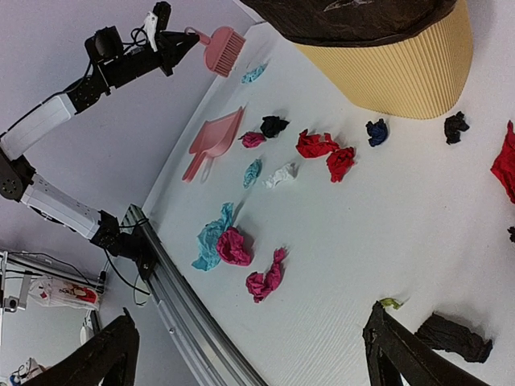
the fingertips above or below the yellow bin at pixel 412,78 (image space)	below
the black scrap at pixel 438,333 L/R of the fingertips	right
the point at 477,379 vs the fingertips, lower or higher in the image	lower
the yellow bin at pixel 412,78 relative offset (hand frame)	right by 6.9 in, up by 3.5 in, forward by 8.3 in
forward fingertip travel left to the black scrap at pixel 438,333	2.3 in
